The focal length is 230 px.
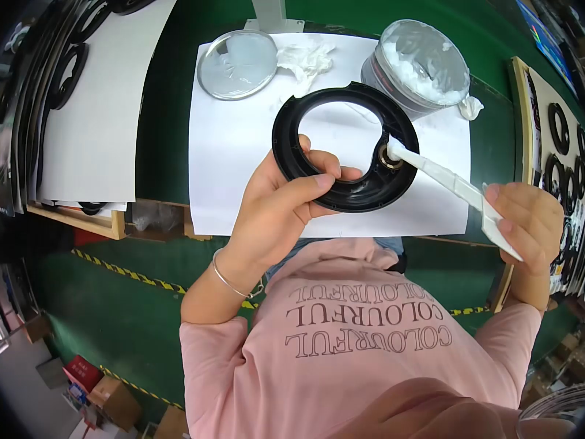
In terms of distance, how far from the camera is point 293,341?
0.199 m

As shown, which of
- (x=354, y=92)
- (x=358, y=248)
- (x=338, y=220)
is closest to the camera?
(x=354, y=92)

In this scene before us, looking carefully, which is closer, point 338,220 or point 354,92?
point 354,92

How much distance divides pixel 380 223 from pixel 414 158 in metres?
0.183

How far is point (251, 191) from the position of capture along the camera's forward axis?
0.187 meters

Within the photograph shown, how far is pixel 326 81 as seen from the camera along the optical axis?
285mm

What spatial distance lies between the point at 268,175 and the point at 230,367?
0.200 metres

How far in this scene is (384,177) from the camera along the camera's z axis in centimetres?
18.0

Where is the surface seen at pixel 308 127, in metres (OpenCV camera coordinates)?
(0.023, -0.131, 0.303)

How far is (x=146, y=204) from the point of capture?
0.814 metres

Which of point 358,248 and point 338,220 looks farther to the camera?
point 358,248

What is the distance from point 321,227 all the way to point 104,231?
0.384m

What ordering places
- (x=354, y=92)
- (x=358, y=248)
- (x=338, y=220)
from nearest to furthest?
(x=354, y=92) → (x=338, y=220) → (x=358, y=248)

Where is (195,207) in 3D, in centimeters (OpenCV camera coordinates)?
(-15.3, -1.9, 33.2)

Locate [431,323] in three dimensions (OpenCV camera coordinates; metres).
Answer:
(0.152, 0.115, 0.194)

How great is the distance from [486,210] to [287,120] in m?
0.187

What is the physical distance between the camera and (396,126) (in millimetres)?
184

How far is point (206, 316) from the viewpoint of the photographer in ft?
0.884

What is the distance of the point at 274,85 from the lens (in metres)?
0.290

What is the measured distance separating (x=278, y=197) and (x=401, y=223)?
24.2 cm

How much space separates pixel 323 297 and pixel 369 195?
0.126 meters

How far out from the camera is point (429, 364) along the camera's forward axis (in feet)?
0.519
